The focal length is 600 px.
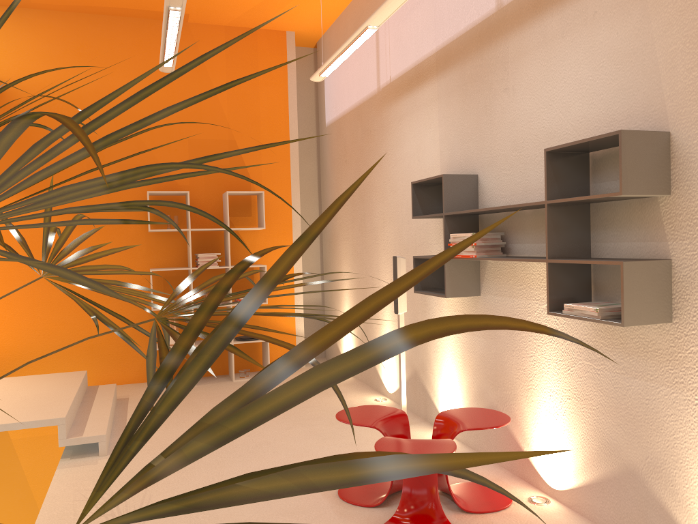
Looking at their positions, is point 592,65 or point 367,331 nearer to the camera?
point 592,65

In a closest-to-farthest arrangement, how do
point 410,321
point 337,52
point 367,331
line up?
point 337,52, point 410,321, point 367,331

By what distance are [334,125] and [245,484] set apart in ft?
20.9

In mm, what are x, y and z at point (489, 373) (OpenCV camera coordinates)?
(902, 714, 3872)

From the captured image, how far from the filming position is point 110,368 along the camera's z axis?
6.34 meters

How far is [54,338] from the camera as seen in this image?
6163 mm

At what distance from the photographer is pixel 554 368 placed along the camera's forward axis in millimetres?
3254

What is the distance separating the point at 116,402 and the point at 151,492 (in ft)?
7.62

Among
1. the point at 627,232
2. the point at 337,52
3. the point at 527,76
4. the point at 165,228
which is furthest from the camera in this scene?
the point at 165,228

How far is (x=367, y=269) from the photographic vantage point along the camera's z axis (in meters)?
5.94

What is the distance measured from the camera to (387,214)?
17.7 feet

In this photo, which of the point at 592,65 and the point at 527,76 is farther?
the point at 527,76

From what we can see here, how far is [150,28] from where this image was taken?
21.0 ft

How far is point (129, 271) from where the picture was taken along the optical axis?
7.88ft

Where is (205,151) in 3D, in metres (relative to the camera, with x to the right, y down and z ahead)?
(-1.57, -1.20, 6.61)

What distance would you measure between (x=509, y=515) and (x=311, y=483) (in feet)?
9.33

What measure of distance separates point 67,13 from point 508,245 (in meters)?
5.17

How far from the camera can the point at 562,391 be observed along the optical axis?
3203 millimetres

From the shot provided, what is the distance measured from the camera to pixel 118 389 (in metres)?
6.15

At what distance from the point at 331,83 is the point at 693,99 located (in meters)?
4.88

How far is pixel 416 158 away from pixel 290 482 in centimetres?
431

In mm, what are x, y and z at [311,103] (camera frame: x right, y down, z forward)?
(-461, -1965, 7495)

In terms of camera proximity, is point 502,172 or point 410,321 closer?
point 502,172
